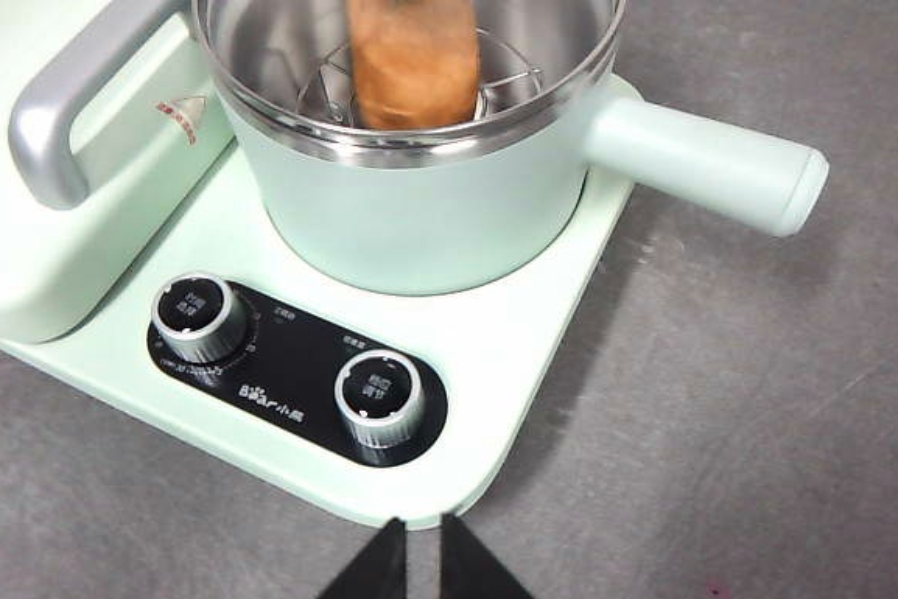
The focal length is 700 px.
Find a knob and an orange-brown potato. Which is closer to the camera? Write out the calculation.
Knob: at (198, 315), depth ≈ 28.2 cm
Orange-brown potato: at (416, 53), depth ≈ 25.6 cm
Compare the depths: 25.6 < 28.2
Closer to the camera: orange-brown potato
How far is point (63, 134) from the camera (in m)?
0.271
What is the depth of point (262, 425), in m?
0.279
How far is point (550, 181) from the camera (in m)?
0.266
